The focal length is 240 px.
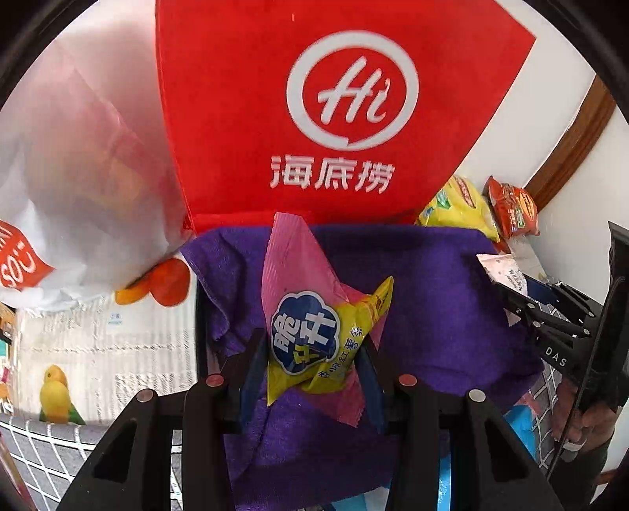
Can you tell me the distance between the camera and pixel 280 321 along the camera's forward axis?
9.8cm

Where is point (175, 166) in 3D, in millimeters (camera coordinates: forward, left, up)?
(130, 88, 70)

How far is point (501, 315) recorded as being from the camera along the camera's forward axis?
0.718 feet

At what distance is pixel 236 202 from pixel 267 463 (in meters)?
0.192

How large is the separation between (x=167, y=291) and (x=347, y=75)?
0.213 meters

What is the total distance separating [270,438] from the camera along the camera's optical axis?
0.452 ft

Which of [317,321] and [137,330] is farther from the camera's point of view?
[137,330]

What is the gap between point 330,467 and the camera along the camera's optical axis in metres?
0.127

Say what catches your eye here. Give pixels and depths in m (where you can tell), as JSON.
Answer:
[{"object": "purple cloth", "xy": [433, 307], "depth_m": 0.219}, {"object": "red paper bag", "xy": [299, 106], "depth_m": 0.115}, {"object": "white plastic bag", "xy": [79, 165]}]

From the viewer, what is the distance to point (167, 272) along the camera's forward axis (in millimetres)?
197

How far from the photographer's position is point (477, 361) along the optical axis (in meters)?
0.192

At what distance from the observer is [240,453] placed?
0.372ft

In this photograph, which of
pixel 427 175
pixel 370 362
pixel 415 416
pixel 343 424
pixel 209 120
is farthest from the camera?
pixel 427 175

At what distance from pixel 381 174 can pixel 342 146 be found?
0.043 m

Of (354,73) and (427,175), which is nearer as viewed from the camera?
(354,73)

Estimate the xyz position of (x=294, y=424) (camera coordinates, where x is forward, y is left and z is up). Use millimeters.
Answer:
(146, 11, -106)

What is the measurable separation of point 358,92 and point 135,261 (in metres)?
0.209

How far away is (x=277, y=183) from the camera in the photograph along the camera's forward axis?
0.165 m
